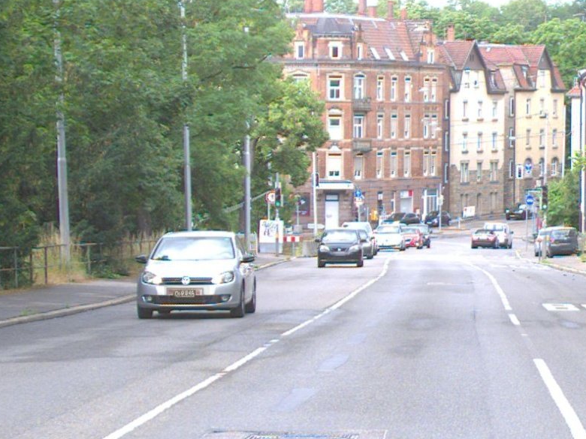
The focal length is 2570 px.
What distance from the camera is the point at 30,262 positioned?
178ft

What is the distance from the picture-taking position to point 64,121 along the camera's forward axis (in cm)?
5338

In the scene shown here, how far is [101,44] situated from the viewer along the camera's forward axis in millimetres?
66241

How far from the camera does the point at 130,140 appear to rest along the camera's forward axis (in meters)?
68.0

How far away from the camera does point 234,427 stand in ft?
62.3

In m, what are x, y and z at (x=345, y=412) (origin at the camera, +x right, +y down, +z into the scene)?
(0.42, 1.53, 20.56)

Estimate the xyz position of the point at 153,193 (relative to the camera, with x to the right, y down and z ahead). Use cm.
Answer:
(-385, -73, 7179)

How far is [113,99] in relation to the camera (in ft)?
216

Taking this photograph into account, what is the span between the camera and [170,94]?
69.3 m

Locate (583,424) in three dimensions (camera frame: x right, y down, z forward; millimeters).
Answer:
(2192, 1538, 19353)

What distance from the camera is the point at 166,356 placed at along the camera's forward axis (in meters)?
29.6

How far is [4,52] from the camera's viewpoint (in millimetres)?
44539
